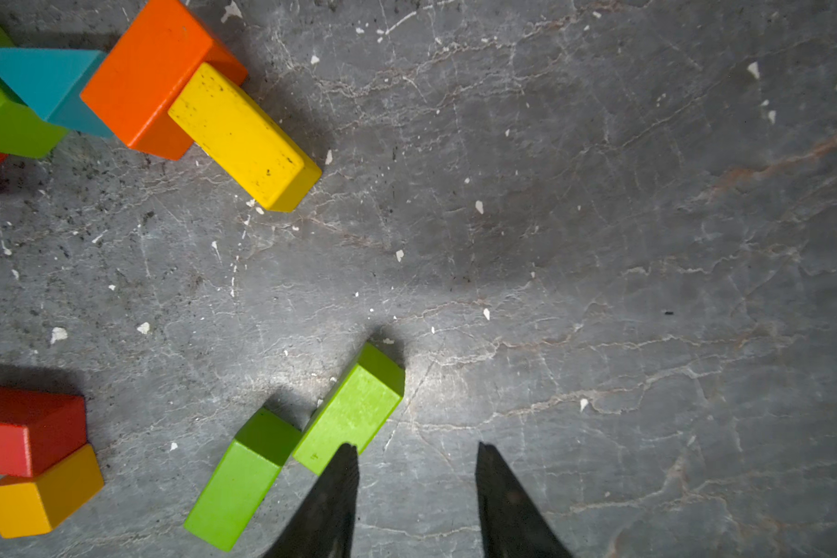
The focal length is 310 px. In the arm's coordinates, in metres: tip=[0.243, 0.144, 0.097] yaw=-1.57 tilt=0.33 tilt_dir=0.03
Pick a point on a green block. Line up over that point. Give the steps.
Green block: at (364, 398)
Where the gripper would land: (427, 350)
Gap right in the image ~ -0.031 m
Gap up in the image ~ -0.014 m
Image right, in the arm's axes = (cos(yaw), sin(yaw)) = (cos(-1.57), sin(-1.57)) = (0.001, -1.000)
Image up, in the arm's axes = (-sin(yaw), cos(yaw)) = (1.000, 0.001)
Move = gap right * image right + gap up * image up = -0.031 * (0.001, -1.000) + (-0.014) * (1.000, 0.001) = (-0.014, 0.031) m
New position = tip + move = (0.243, 0.144) + (-0.014, 0.031) = (0.229, 0.175) m
Length of the move = sqrt((-0.014)**2 + 0.031**2) = 0.034 m
Lined up before moving (within 0.02 m)? 0.034 >= 0.02, so no
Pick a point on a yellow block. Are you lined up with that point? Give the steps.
Yellow block: at (215, 113)
Where the gripper would land: (427, 350)
Gap right in the image ~ -0.095 m
Gap up in the image ~ 0.112 m
Image right, in the arm's axes = (cos(yaw), sin(yaw)) = (cos(-1.57), sin(-1.57)) = (0.001, -1.000)
Image up, in the arm's axes = (-sin(yaw), cos(yaw)) = (1.000, 0.001)
Move = gap right * image right + gap up * image up = -0.095 * (0.001, -1.000) + 0.112 * (1.000, 0.001) = (0.112, 0.095) m
New position = tip + move = (0.243, 0.144) + (0.112, 0.095) = (0.355, 0.239) m
Length of the move = sqrt(0.112**2 + 0.095**2) = 0.147 m
Lined up (within 0.02 m)? 0.147 >= 0.02, so no
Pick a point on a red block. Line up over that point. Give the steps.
Red block: at (54, 433)
Where the gripper would land: (427, 350)
Gap right in the image ~ -0.210 m
Gap up in the image ~ -0.043 m
Image right, in the arm's axes = (cos(yaw), sin(yaw)) = (cos(-1.57), sin(-1.57)) = (0.001, -1.000)
Image up, in the arm's axes = (-sin(yaw), cos(yaw)) = (1.000, 0.001)
Move = gap right * image right + gap up * image up = -0.210 * (0.001, -1.000) + (-0.043) * (1.000, 0.001) = (-0.043, 0.210) m
New position = tip + move = (0.243, 0.144) + (-0.043, 0.210) = (0.200, 0.354) m
Length of the move = sqrt((-0.043)**2 + 0.210**2) = 0.214 m
Lined up before moving (within 0.02 m)? 0.214 >= 0.02, so no
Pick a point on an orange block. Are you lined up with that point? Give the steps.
Orange block: at (135, 86)
Where the gripper would land: (427, 350)
Gap right in the image ~ -0.128 m
Gap up in the image ~ 0.121 m
Image right, in the arm's axes = (cos(yaw), sin(yaw)) = (cos(-1.57), sin(-1.57)) = (0.001, -1.000)
Image up, in the arm's axes = (-sin(yaw), cos(yaw)) = (1.000, 0.001)
Move = gap right * image right + gap up * image up = -0.128 * (0.001, -1.000) + 0.121 * (1.000, 0.001) = (0.121, 0.128) m
New position = tip + move = (0.243, 0.144) + (0.121, 0.128) = (0.364, 0.272) m
Length of the move = sqrt(0.121**2 + 0.128**2) = 0.176 m
Lined up (within 0.02 m)? 0.176 >= 0.02, so no
